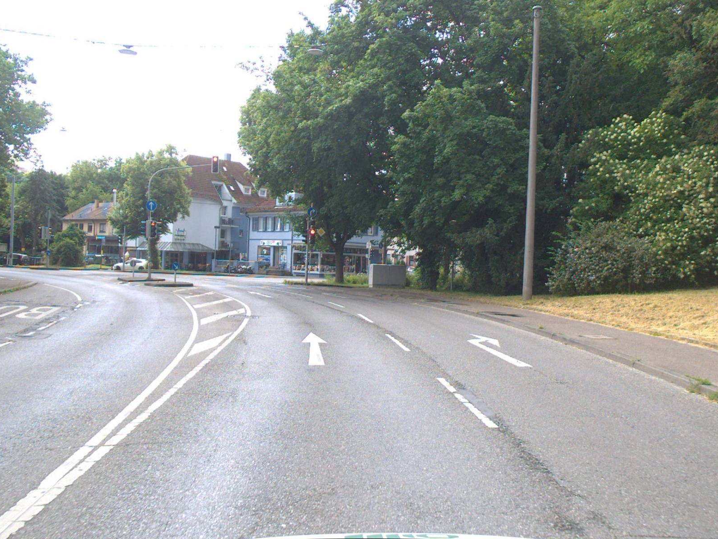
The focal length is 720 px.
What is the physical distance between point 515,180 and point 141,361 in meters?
19.8

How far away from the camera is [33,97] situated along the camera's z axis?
48448 mm

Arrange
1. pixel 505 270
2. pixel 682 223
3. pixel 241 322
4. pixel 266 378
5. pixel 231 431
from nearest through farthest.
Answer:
pixel 231 431, pixel 266 378, pixel 241 322, pixel 682 223, pixel 505 270

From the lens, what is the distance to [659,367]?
1029 centimetres

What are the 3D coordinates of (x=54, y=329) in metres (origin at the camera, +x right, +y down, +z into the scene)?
(-6.54, 1.23, 15.62)

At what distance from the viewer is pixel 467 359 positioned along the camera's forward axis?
11615 millimetres

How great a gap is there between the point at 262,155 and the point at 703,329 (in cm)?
2519

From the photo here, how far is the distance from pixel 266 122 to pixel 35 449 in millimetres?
29178

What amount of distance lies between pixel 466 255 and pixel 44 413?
24331mm

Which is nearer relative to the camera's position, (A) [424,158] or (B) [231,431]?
(B) [231,431]

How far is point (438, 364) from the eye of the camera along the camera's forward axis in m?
11.1

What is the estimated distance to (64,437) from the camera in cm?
627

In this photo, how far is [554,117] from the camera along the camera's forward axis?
2897 centimetres

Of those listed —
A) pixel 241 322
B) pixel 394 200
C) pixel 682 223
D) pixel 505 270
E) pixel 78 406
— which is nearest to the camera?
pixel 78 406

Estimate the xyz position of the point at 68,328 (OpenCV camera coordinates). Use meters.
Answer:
(-6.42, 1.24, 16.08)

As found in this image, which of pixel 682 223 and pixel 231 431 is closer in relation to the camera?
pixel 231 431

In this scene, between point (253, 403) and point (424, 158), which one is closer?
point (253, 403)

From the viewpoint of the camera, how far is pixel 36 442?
6.06m

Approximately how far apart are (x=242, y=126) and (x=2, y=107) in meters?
19.7

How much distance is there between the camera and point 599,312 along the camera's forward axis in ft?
61.2

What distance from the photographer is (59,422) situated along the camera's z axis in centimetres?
685

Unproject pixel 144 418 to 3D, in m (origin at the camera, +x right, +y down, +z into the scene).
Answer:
(-2.06, 1.37, 6.98)

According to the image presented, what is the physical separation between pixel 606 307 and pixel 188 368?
1315 cm
